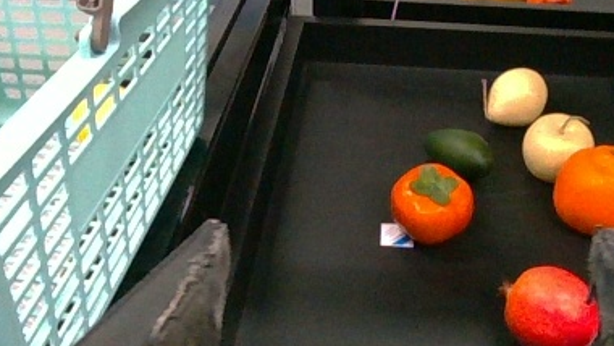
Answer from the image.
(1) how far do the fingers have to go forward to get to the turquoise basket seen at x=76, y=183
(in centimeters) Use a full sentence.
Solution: The forward distance from the fingertips along the tool axis to the turquoise basket seen at x=76, y=183 is 17.7 cm.
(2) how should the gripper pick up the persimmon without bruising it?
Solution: Gently, around its sides
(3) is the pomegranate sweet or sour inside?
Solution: Can't tell from a photo
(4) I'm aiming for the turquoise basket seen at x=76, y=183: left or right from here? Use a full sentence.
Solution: In the photo, the turquoise basket seen at x=76, y=183 is found to the left of the gripper.
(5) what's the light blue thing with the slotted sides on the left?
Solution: A plastic basket
